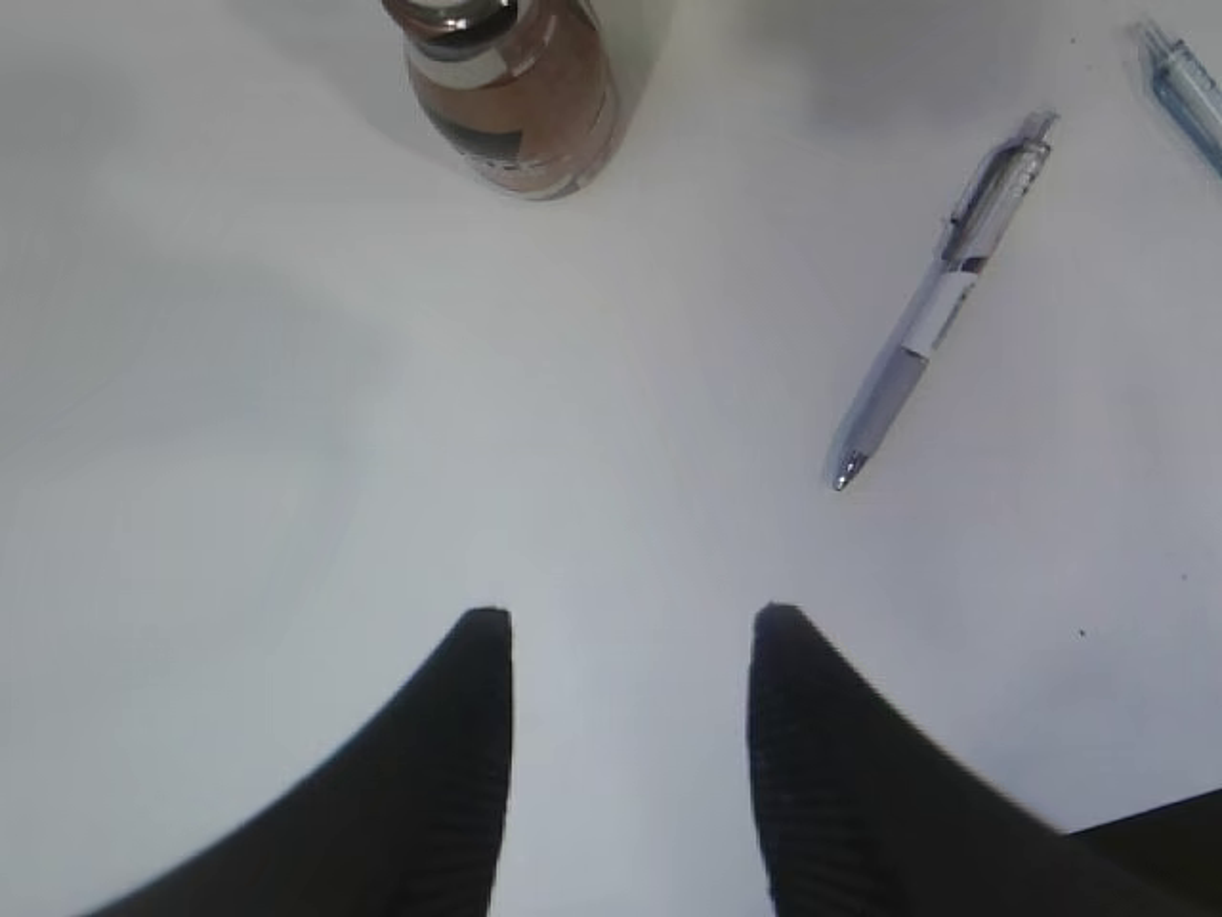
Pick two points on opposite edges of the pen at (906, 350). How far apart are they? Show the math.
Real span ≈ 14.8 cm
Endpoints: (832, 480), (1042, 114)
Span in pixels = √((1042 − 832)² + (480 − 114)²) = 422 px
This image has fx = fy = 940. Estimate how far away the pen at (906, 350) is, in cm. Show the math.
Distance from the camera = focal length × real span ÷ span in pixels = 940 × 14.8 ÷ 422 = 33.0 cm
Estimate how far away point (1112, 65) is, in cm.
33.0
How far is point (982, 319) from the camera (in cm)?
33.8
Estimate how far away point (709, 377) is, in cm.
34.7
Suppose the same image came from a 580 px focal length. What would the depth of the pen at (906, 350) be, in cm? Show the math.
Distance from the camera = focal length × real span ÷ span in pixels = 580 × 14.8 ÷ 422 = 20.3 cm
